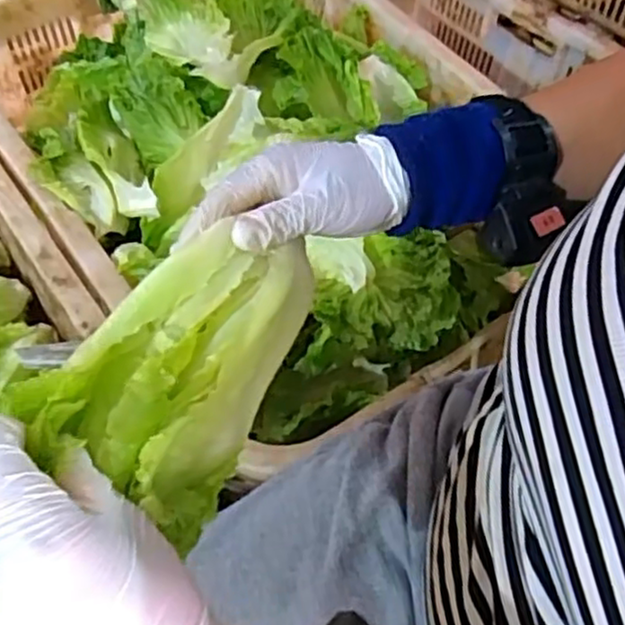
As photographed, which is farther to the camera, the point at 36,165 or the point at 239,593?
the point at 36,165

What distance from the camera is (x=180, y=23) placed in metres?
0.77

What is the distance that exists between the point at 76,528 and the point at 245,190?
0.657 ft

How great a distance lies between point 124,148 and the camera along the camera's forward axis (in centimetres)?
70.9

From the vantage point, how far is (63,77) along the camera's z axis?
821 millimetres

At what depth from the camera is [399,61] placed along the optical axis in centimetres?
78.5

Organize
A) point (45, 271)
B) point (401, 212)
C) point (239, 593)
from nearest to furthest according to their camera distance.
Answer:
1. point (401, 212)
2. point (239, 593)
3. point (45, 271)

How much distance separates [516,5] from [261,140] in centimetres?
43.1

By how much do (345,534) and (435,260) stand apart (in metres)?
0.23

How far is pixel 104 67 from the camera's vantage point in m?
0.81

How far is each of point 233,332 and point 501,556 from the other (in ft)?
0.54

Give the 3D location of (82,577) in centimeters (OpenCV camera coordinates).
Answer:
(-7.2, 8.1, 23.1)

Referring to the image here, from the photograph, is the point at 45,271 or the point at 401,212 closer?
the point at 401,212

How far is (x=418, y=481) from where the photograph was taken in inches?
18.13

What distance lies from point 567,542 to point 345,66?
60.7cm

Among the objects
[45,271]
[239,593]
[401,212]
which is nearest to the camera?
[401,212]

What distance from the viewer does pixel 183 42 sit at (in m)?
0.76

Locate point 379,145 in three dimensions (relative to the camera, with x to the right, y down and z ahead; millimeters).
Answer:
(38, -96, 391)

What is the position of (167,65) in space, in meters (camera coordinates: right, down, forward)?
(-0.153, -0.262, 0.720)

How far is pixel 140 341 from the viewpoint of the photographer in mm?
333

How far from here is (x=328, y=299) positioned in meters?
0.60

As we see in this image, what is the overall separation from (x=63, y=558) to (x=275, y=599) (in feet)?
0.80
